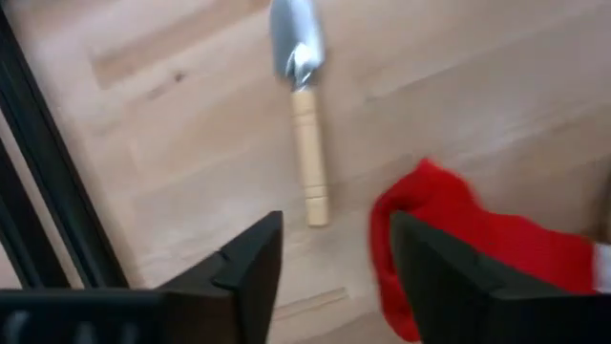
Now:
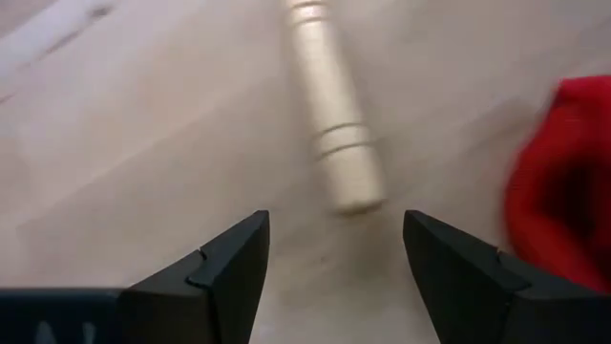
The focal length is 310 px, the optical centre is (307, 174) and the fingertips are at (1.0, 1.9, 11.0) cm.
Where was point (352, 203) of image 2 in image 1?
[315, 224]
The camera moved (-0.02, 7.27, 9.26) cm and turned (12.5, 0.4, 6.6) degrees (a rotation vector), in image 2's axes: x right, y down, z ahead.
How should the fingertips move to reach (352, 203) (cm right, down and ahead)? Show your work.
In image 1: (315, 224)
Lens distortion: small
With the camera's turn undone = (315, 224) rotated by (-12.5, -0.4, -6.6) degrees = (323, 296)
Disparity in y = 296 - 203 = 93 px
Pixels from centre = 296 - 174 = 122 px
Depth = (focal length * move down - pixels from centre * move ahead) / disparity = (310 * 7.27 - 122 * 9.26) / 93 = (2253.7 - 1129.72) / 93 = 1123.98 / 93 = 12.1 cm
Right of the camera = (x - centre x) * depth / focal length = (352 - 307) * 12.1 / 310 = 1.8 cm
Down from the camera = (y - centre y) * depth / focal length = (203 - 174) * 12.1 / 310 = 1.1 cm
From the fingertips = (right, down, depth) - fingertips = (1.8, 1.1, 12.1) - (1.0, 1.9, 11.0) = (0.8, -0.8, 1.1) cm
Between the fingers? maybe
